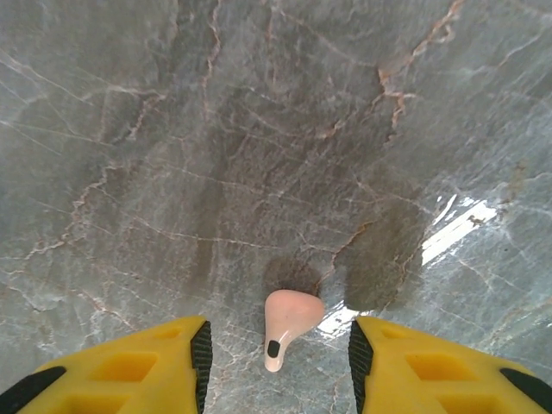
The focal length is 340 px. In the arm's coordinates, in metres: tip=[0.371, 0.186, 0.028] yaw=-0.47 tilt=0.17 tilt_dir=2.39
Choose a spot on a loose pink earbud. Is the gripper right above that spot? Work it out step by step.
Loose pink earbud: pixel (290, 332)
Going straight down, the gripper lands at: (280, 331)
Gap right in the picture ≈ 0.004 m
Gap up in the picture ≈ 0.002 m
Picture right, in the arm's axes = (cos(yaw), sin(yaw)) = (cos(-0.47), sin(-0.47)) = (0.892, -0.453)
Picture up, in the arm's axes = (-sin(yaw), cos(yaw)) = (0.453, 0.892)
Move = gap right × picture right + gap up × picture up = 0.004 × (0.892, -0.453) + 0.002 × (0.453, 0.892) = (0.004, 0.000) m
Target = tip + move = (0.371, 0.186) + (0.004, 0.000) = (0.375, 0.186) m
Length of the move = √(0.004² + 0.000²) = 0.004 m
Lined up (within 0.02 m)? 0.004 < 0.02, so yes
